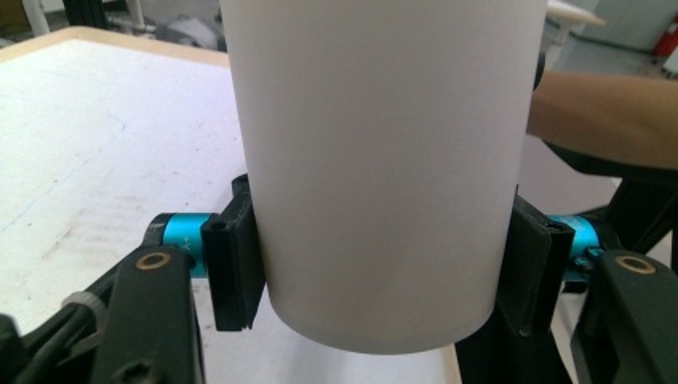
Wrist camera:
1. Distance between the spot at pixel column 21, row 204 and the spot at pixel column 67, row 44 please
A: 0.756 m
B: 0.366 m
C: 0.086 m
D: 0.177 m
B: 0.366 m
2. How far is the spot at pixel column 21, row 204 from me, looking through this camera?
A: 0.253 m
B: 0.119 m
C: 0.056 m
A: 0.253 m
3. Need the closer of the spot at pixel column 67, row 44 and the spot at pixel column 459, row 197 to the camera.
A: the spot at pixel column 67, row 44
B: the spot at pixel column 459, row 197
B: the spot at pixel column 459, row 197
4. The spot at pixel column 342, row 308 is less than 0.13 m from camera, true?
A: Yes
B: No
A: Yes
